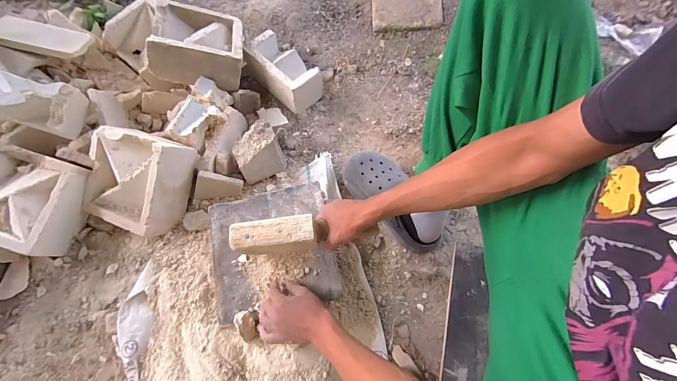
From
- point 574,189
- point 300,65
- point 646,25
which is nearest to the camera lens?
point 574,189

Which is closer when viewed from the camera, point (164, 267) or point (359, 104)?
point (164, 267)

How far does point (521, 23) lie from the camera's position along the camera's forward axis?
0.338m

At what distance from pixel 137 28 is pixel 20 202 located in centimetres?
53.0

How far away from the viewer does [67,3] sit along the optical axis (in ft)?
3.047

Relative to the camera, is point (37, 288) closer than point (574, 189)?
No

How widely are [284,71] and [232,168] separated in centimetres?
27.4

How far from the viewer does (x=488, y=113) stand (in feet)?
1.312

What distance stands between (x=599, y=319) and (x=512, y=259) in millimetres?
132

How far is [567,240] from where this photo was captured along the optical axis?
1.077ft

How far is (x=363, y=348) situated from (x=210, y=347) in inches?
12.24

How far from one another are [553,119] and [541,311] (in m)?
0.209

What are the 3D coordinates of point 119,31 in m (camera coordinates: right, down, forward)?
(-0.595, -0.431, 0.804)

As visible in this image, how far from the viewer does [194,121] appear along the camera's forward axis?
2.177 feet

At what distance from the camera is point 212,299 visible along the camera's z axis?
1.927 ft

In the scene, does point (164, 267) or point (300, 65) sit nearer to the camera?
point (164, 267)

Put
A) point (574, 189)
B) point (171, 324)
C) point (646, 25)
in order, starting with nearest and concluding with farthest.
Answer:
point (574, 189) < point (171, 324) < point (646, 25)

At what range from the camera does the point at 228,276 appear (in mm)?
586

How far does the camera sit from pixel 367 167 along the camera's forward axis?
0.655m

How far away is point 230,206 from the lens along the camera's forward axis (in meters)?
0.629

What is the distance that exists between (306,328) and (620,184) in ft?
1.360

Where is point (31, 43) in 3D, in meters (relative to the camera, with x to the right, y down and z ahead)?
(-0.736, -0.352, 0.709)

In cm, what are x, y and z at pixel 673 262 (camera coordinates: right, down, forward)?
(23.7, 5.1, 21.0)
